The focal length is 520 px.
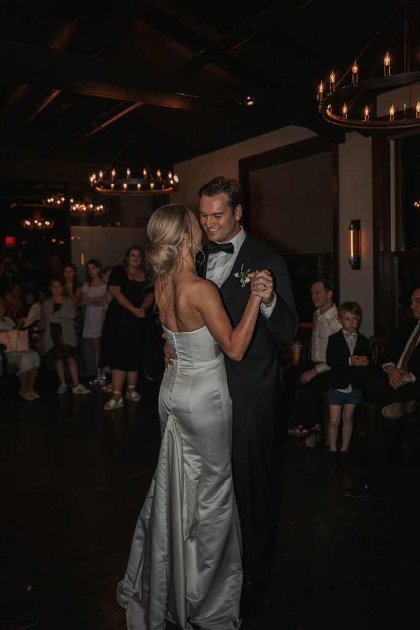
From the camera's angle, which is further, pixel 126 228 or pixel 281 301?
pixel 126 228

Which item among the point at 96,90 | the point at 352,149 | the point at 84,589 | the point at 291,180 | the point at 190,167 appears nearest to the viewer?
the point at 84,589

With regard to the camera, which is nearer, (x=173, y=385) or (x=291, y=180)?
(x=173, y=385)

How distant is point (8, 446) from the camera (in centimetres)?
438

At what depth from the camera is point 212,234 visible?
2.26 m

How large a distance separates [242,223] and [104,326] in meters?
2.92

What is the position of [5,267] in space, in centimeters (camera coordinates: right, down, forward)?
(-334, -78, 855)

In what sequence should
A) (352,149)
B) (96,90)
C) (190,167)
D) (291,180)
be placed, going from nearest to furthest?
(96,90) < (352,149) < (291,180) < (190,167)

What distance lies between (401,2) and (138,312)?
11.6 ft

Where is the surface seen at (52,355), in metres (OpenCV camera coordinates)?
(-1.88, 0.48, 6.24)

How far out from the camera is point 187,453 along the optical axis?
2078 millimetres

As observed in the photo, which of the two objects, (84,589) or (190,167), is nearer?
(84,589)

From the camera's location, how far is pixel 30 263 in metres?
8.91

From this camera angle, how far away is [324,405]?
14.4ft

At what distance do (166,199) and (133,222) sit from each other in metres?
0.77

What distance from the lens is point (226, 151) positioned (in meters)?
7.94

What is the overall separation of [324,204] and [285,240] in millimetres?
839

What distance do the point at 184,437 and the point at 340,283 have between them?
14.3 ft

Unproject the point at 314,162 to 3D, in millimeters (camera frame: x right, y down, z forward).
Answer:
(1347, -1970, 6742)

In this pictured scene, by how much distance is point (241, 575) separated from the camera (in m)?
2.08

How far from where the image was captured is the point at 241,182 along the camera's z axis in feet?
25.3

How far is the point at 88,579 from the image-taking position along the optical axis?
8.04ft

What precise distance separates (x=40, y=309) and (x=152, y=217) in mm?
5164
